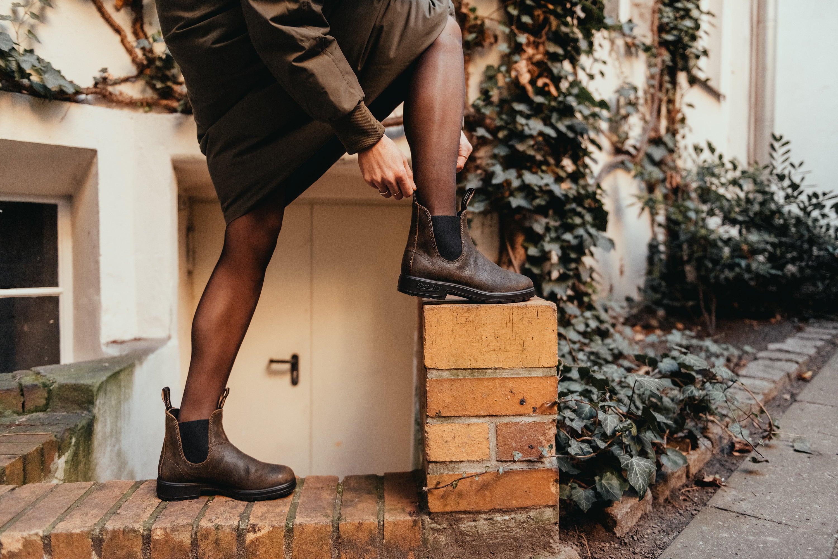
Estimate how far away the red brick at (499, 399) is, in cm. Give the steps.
Opposite edges: (426, 397), (557, 395)
Physical span ≈ 27.4 cm
Span in the image = sqrt((557 - 426)^2 + (397 - 395)^2) = 131 px
Focal length ≈ 490 px
Distance from the camera = focal length * physical span / span in the image = 490 * 27.4 / 131 = 102.5 cm
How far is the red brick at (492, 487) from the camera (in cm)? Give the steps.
Opposite edges: (428, 494), (557, 486)
Physical span ≈ 27.3 cm
Span in the image = sqrt((557 - 428)^2 + (494 - 486)^2) = 129 px
Distance from the camera = focal length * physical span / span in the image = 490 * 27.3 / 129 = 103.7 cm
